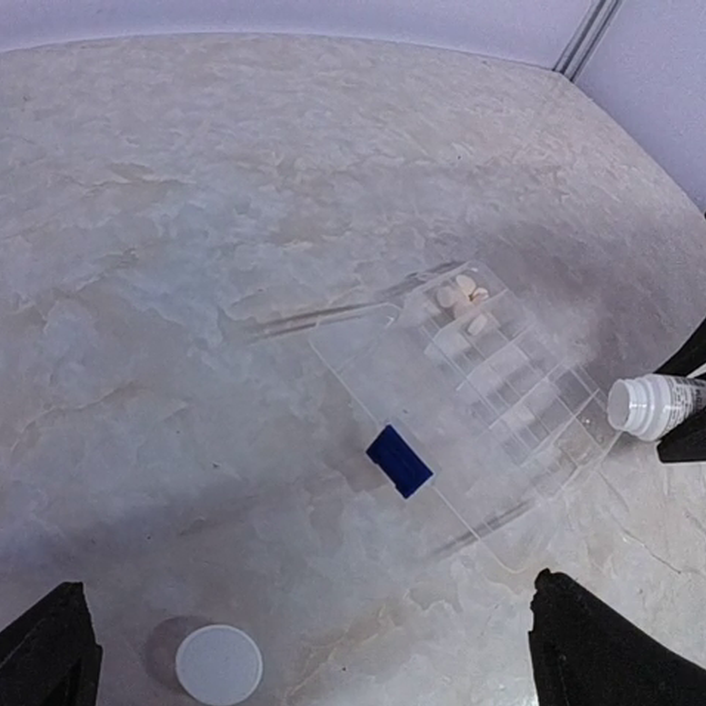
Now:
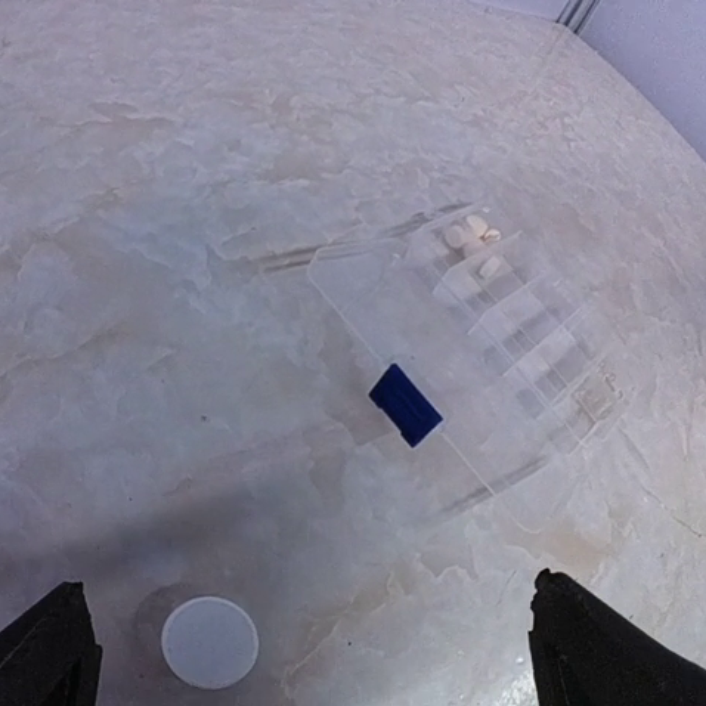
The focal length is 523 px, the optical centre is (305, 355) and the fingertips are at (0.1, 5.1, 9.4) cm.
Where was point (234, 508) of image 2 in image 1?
[241, 547]
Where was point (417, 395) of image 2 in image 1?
[409, 452]
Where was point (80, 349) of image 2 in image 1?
[103, 401]
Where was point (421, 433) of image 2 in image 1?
[413, 486]
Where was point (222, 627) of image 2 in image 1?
[231, 652]
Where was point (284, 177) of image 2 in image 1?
[289, 240]
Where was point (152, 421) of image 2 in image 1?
[169, 468]
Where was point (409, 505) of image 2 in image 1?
[400, 546]
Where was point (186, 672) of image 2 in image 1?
[198, 691]
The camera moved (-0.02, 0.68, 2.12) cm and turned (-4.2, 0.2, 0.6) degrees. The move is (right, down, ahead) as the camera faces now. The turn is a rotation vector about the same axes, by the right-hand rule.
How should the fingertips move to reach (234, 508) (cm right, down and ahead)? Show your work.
Match in image 1: (241, 547)
Lens distortion: small
Corrected for the turn = (241, 547) rotated by (4.2, -0.2, -0.6) degrees = (242, 505)
Shift in x = 242 - 234 = 8 px, too small to triangulate
Estimated depth ≈ 16.8 cm
Right of the camera ≈ -2.4 cm
Down from the camera ≈ 5.1 cm
Offset = (right, down, depth) - fingertips = (-2.4, 5.1, 16.8) - (0.1, 5.1, 9.4) = (-2.5, 0.0, 7.4) cm
Would closing now pinch that exact spot? no
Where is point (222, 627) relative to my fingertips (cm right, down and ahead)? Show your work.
Match in image 1: (231, 652)
Lens distortion: too large to triangulate
Estimated depth ≈ 14.1 cm
Right of the camera ≈ -2.5 cm
Down from the camera ≈ 8.2 cm
Offset = (right, down, depth) - fingertips = (-2.5, 8.2, 14.1) - (0.1, 5.1, 9.4) = (-2.6, 3.1, 4.7) cm
Would closing now pinch that exact spot? no
